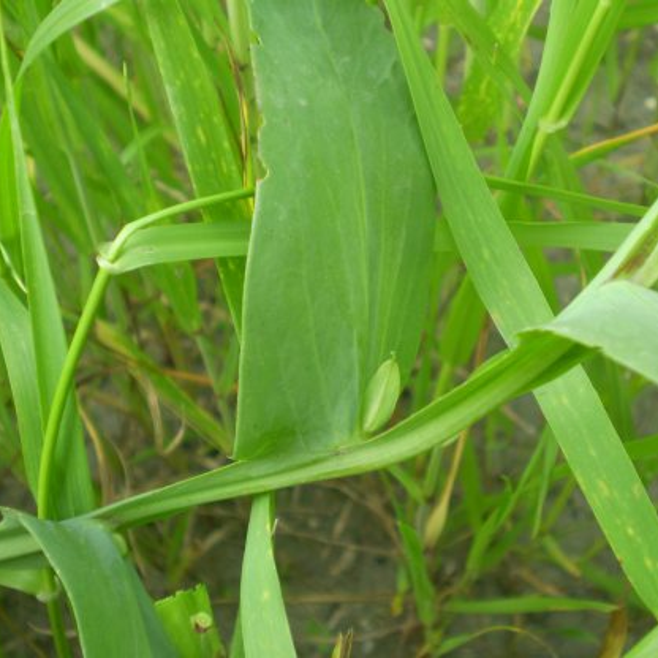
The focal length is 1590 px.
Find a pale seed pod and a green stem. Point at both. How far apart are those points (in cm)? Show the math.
Pale seed pod: at (381, 396), depth ≈ 28.9 cm
Green stem: at (65, 393), depth ≈ 28.8 cm
Offset in the image plane ≈ 5.7 cm
Depth offset = 28.9 - 28.8 = 0.1 cm
Total distance = √(offset in the image plane² + depth offset²) = √(5.7² + 0.1²) = 5.7 cm
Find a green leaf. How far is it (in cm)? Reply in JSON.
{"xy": [48, 334], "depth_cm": 30.0}
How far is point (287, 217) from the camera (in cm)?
27.4
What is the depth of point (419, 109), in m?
0.294
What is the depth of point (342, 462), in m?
0.291
